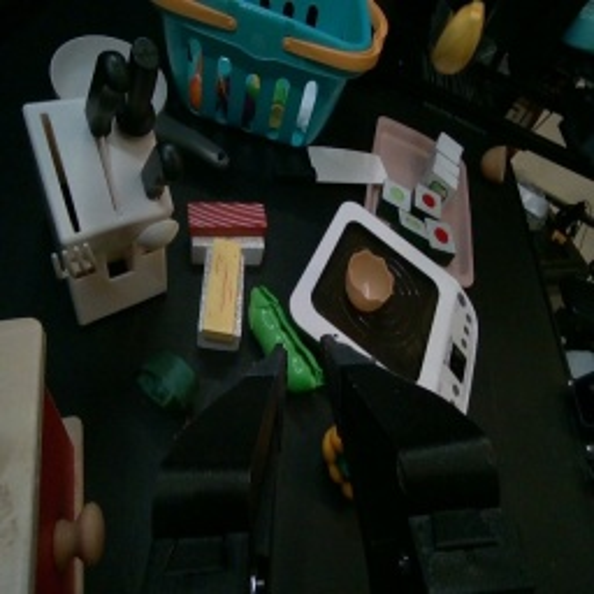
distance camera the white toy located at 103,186 Approximately 21.1 cm.
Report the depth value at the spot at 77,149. The camera is 20.5 cm from the spot at 77,149.
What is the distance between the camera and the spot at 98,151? Depth: 21.1 cm.
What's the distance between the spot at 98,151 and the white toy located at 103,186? About 1.6 cm apart.
